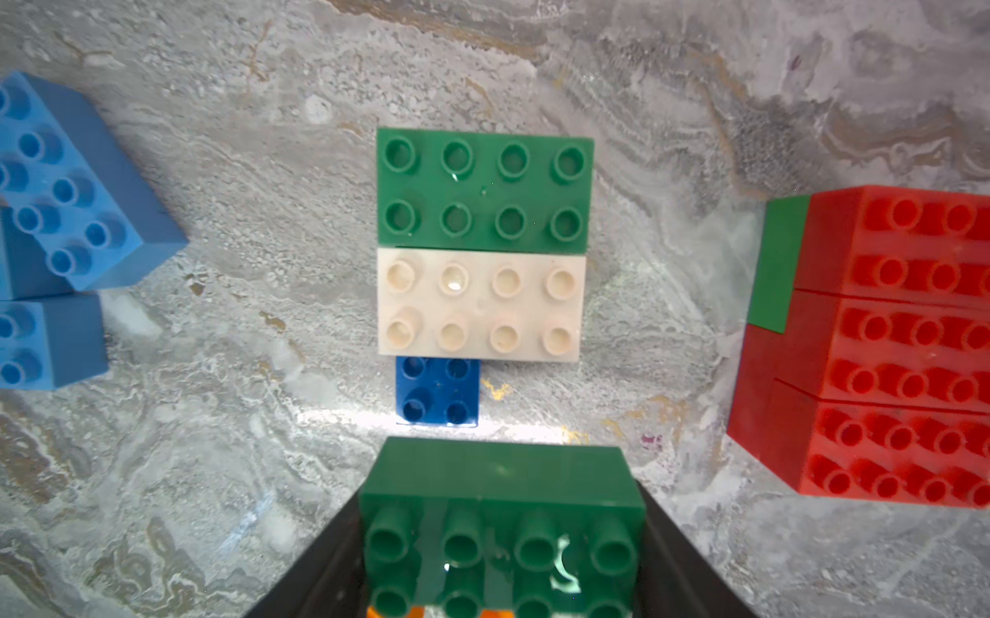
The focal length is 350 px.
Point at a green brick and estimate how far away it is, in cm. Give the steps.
Position in the image: (476, 191)
Edge pixels: (378, 186), (590, 197)
Size in pixels = sqrt((590 - 378)**2 + (197 - 186)**2) = 212 px
Real size ~ 6.2 cm
Depth = focal length * real size / size in pixels = 350 * 6.2 / 212 = 10.2 cm
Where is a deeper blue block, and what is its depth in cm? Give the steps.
Position in the image: (438, 384)
Edge pixels: (396, 389), (478, 393)
Size in pixels = sqrt((478 - 396)**2 + (393 - 389)**2) = 82 px
Real size ~ 3.1 cm
Depth = focal length * real size / size in pixels = 350 * 3.1 / 82 = 13.2 cm
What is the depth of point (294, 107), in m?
0.135
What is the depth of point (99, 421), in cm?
15.3
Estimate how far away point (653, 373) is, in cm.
15.1
